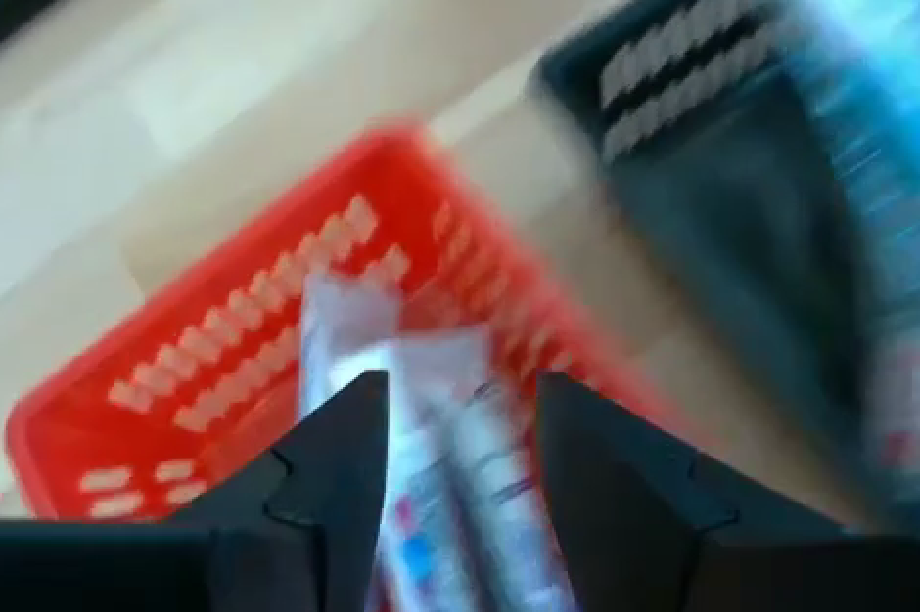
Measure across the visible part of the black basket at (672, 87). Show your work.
Real size ≈ 12.5 cm
Edges: (635, 1), (891, 518)
Apparent size = √((891 - 635)² + (518 - 1)²) = 577 px
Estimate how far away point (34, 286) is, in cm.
21.7
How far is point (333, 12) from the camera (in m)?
0.219
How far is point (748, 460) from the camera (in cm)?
15.5
